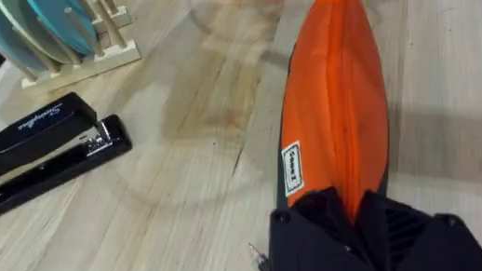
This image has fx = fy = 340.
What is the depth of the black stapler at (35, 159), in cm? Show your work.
Actual size ≈ 6.5 cm
Edges: (17, 121), (50, 188)
Size in pixels = √((50 - 17)² + (188 - 121)²) = 75 px
Distance = focal length · actual size / size in pixels = 340 · 6.5 / 75 = 29.5 cm
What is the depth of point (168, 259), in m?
0.267
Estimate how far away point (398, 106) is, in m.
0.311
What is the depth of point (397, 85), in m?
0.323
